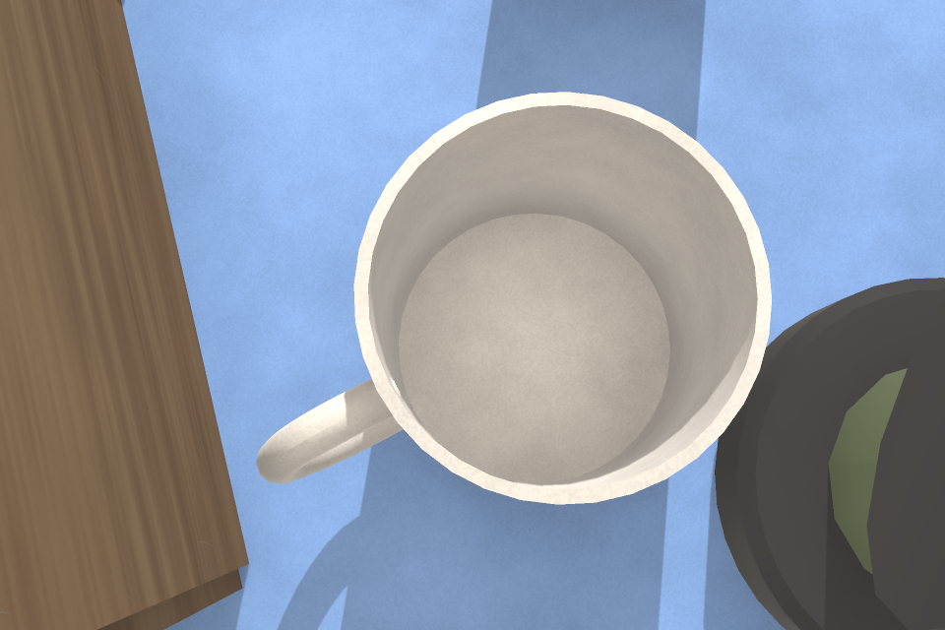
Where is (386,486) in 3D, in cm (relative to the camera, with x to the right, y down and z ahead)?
(-2.6, 5.2, 32.4)

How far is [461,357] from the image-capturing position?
325 millimetres

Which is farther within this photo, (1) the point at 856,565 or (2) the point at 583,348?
(2) the point at 583,348

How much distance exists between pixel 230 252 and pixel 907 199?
0.696ft

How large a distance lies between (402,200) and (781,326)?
0.483ft

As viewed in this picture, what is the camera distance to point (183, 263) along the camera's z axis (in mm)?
333

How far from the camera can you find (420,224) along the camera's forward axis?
0.908 ft

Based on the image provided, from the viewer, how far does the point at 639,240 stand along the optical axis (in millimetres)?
311

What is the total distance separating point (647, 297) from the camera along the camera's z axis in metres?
0.328

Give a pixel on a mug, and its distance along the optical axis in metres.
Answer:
(549, 305), 0.327 metres

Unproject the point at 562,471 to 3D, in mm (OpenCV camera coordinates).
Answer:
(27, 47, 320)

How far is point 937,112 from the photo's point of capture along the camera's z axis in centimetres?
34.1

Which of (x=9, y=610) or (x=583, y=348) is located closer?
(x=9, y=610)

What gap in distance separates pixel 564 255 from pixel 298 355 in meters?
0.087

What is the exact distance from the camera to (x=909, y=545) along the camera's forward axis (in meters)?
0.184

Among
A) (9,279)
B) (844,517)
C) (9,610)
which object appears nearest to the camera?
(9,610)

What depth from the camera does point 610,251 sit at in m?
0.330

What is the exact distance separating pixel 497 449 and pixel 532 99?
124mm
